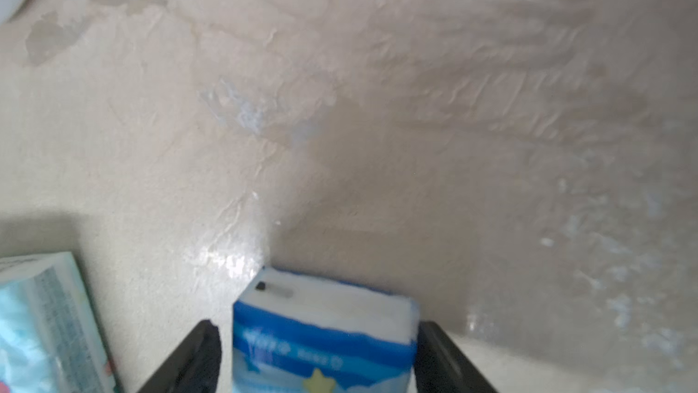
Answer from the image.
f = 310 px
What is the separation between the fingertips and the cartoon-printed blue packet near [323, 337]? 1.3 cm.
